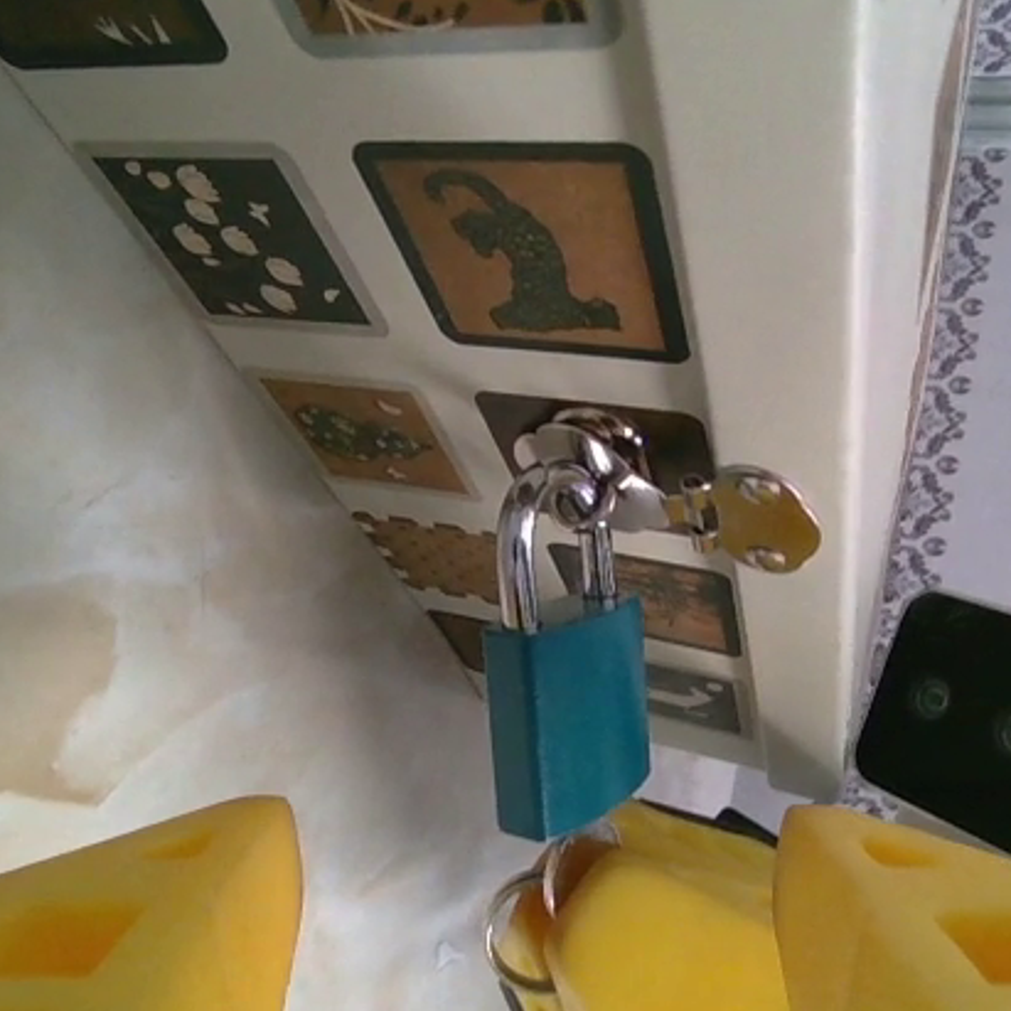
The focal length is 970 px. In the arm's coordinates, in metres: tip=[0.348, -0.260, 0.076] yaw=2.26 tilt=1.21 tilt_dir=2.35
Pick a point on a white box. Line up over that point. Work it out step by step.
White box: at (793, 269)
Going straight down, the gripper lands at: (68, 719)
Gap right in the picture ≈ 0.013 m
Gap up in the picture ≈ 0.054 m
Picture right, in the arm's axes = (cos(yaw), sin(yaw)) = (cos(2.26), sin(2.26)) = (-0.636, 0.772)
Picture up, in the arm's axes = (-sin(yaw), cos(yaw)) = (-0.772, -0.636)
Move = gap right · picture right + gap up · picture up = 0.013 · (-0.636, 0.772) + 0.054 · (-0.772, -0.636) = (-0.050, -0.024) m
New position = tip + move = (0.348, -0.260) + (-0.050, -0.024) = (0.298, -0.284) m
Length of the move = √((-0.050)² + (-0.024)²) = 0.055 m
Lined up before moving (within 0.02 m)? 0.055 ≥ 0.02, so no
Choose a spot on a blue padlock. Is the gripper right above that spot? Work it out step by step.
Blue padlock: at (564, 724)
Going straight down, the gripper lands at: (68, 719)
Gap right in the picture ≈ 0.022 m
Gap up in the picture ≈ 0.000 m
Picture right, in the arm's axes = (cos(yaw), sin(yaw)) = (cos(2.26), sin(2.26)) = (-0.636, 0.772)
Picture up, in the arm's axes = (-sin(yaw), cos(yaw)) = (-0.772, -0.636)
Move = gap right · picture right + gap up · picture up = 0.022 · (-0.636, 0.772) + 0.000 · (-0.772, -0.636) = (-0.014, 0.017) m
New position = tip + move = (0.348, -0.260) + (-0.014, 0.017) = (0.334, -0.243) m
Length of the move = √((-0.014)² + 0.017²) = 0.022 m
Lined up (within 0.02 m)? 0.022 ≥ 0.02, so no
